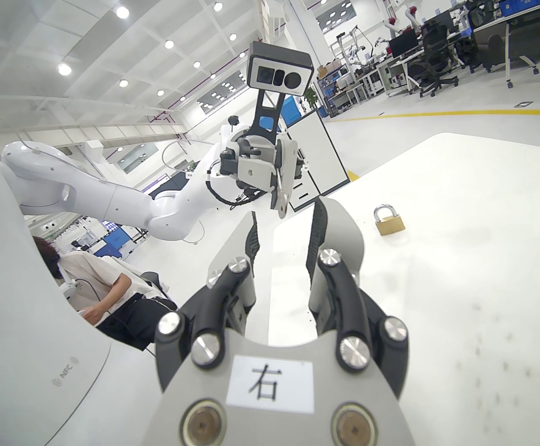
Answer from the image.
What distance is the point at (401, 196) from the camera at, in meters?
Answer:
0.45 m
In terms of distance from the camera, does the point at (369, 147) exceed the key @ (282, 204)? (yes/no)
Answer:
yes
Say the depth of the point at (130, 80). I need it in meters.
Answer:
3.97 m
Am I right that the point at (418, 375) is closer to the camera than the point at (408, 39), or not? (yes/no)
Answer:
yes
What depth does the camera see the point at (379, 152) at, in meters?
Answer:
2.57 m
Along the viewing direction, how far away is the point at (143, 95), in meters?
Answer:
4.74 m
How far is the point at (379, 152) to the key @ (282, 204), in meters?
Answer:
2.78 m
